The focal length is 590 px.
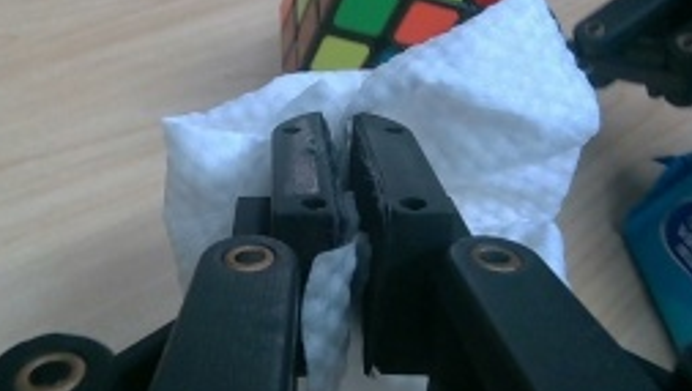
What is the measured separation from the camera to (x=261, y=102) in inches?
4.87

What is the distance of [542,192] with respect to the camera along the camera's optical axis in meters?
0.111

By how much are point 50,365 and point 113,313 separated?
0.414ft

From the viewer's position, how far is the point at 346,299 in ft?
0.276

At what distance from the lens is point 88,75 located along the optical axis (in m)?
0.223

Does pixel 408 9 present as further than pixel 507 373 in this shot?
Yes

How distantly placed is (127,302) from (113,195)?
0.040m

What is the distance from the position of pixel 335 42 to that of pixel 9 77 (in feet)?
0.432

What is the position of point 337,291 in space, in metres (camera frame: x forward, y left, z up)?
(0.083, 0.001, -0.013)

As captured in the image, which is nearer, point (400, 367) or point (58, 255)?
point (400, 367)

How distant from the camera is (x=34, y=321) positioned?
16.6cm

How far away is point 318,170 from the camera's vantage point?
8.9 cm

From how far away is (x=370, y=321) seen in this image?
0.083 m

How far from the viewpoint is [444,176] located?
0.112 metres

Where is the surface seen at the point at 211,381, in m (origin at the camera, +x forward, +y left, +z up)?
(0.054, 0.012, -0.017)

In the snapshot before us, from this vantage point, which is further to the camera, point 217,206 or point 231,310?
point 217,206

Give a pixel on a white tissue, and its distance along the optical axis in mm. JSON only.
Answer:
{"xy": [469, 91], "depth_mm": 102}

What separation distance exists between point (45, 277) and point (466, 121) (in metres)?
0.137
